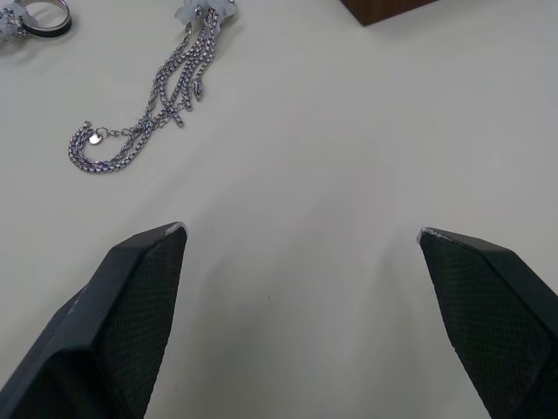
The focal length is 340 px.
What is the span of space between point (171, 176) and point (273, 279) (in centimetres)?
5.5

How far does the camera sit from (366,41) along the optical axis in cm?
15.7

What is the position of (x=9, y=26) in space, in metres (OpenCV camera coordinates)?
(-0.116, -0.079, 0.144)

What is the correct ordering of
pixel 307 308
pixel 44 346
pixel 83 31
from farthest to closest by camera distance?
1. pixel 83 31
2. pixel 307 308
3. pixel 44 346

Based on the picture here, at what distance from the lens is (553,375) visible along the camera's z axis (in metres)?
0.056

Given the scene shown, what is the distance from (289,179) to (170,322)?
0.066 metres

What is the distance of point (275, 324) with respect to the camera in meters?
0.106

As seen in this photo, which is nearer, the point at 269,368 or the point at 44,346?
the point at 44,346

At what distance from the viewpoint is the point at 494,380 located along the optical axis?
0.069 m

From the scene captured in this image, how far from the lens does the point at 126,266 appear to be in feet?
0.220

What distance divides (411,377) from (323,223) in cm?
5.4

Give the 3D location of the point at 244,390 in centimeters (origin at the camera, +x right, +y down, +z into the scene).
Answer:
(-0.9, 5.0, 9.4)

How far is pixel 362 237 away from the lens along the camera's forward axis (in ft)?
0.387

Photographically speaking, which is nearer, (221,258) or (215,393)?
(215,393)

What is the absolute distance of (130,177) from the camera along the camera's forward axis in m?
0.127

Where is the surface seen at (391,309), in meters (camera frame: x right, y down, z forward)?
(0.036, 0.031, 0.107)

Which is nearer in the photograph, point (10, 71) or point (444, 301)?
point (444, 301)

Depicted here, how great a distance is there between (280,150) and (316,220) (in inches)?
1.25

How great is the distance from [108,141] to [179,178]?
0.110 feet

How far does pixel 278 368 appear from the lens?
0.326 ft

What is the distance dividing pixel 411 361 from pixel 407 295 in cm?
2.0

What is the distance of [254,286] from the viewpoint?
0.362 ft

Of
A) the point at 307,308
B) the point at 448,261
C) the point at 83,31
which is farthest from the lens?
the point at 83,31
